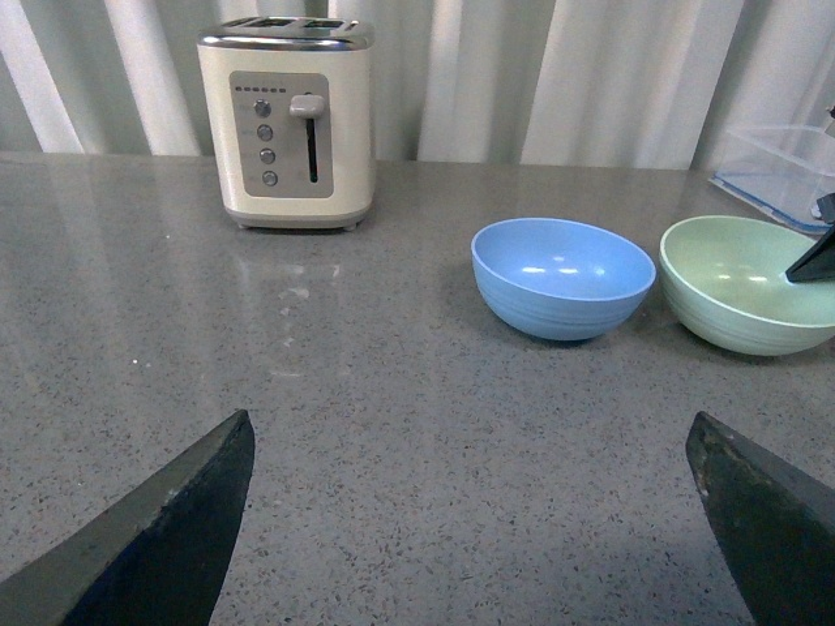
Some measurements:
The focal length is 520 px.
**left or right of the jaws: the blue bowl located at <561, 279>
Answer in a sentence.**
The blue bowl located at <561, 279> is positioned to the gripper's right.

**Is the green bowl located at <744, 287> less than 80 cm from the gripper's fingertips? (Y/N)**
Y

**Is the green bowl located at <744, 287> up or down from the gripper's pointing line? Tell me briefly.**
Move the gripper down.

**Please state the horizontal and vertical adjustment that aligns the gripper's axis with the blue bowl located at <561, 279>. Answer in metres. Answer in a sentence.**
It's 0.114 m right and 0.120 m down in the gripper's frame.

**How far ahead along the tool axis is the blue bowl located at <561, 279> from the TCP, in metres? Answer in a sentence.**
The forward offset of the blue bowl located at <561, 279> from the gripper's fingertips along the gripper's pointing direction is 0.319 m.

